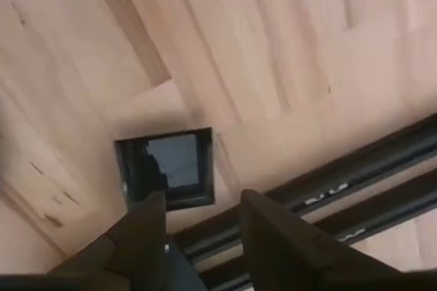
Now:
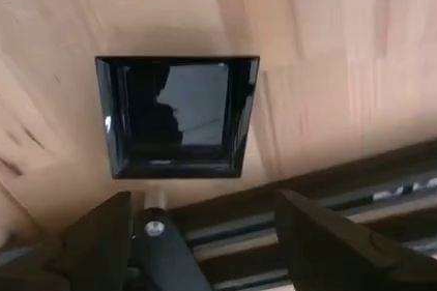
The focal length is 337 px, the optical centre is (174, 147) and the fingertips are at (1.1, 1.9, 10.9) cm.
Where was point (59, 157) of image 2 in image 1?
[88, 209]
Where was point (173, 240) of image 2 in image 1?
[177, 257]
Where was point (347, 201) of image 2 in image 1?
[290, 208]
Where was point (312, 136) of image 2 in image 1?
[259, 167]
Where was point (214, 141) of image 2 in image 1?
[194, 181]
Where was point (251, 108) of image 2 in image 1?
[213, 158]
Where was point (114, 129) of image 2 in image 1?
[128, 184]
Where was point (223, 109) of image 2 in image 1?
[196, 161]
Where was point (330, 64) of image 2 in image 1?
[257, 123]
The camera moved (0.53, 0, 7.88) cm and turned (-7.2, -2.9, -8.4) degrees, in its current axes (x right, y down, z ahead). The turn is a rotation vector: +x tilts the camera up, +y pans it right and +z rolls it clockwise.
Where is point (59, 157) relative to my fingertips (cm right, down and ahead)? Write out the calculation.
In image 1: (88, 209)
Lens distortion: small
Without the rotation = (88, 209) rotated by (7.2, 2.9, 8.4) degrees = (102, 154)
Parallax in x = 102 - 59 = 43 px
Pixels from centre = 102 - 174 = -72 px
Depth = (focal length * move right - pixels from centre * move ahead) / parallax = (337 * 0.53 - (-72) * 7.88) / 43 = (178.61 - (-567.36)) / 43 = 745.97 / 43 = 17.3 cm
Right of the camera = (x - centre x) * depth / focal length = (59 - 174) * 17.3 / 337 = -5.9 cm
Down from the camera = (y - centre y) * depth / focal length = (157 - 147) * 17.3 / 337 = 0.5 cm
From the fingertips = (right, down, depth) - fingertips = (-5.9, 0.5, 17.3) - (1.1, 1.9, 10.9) = (-7.0, -1.4, 6.4) cm
Between the fingers? no
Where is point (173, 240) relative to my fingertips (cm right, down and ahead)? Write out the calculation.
In image 1: (177, 257)
Lens distortion: small
Without the rotation = (177, 257) rotated by (7.2, 2.9, 8.4) degrees = (181, 212)
Parallax in y = 212 - 240 = -28 px
Pixels from centre = 212 - 147 = 65 px
Depth = (focal length * move down - pixels from centre * move ahead) / parallax = (337 * 0 - 65 * 7.88) / (-28) = (0 - 512.2) / (-28) = -512.2 / (-28) = 18.3 cm
Right of the camera = (x - centre x) * depth / focal length = (173 - 174) * 18.3 / 337 = -0.1 cm
Down from the camera = (y - centre y) * depth / focal length = (240 - 147) * 18.3 / 337 = 5.1 cm
From the fingertips = (right, down, depth) - fingertips = (-0.1, 5.1, 18.3) - (1.1, 1.9, 10.9) = (-1.2, 3.2, 7.4) cm
Between the fingers? no
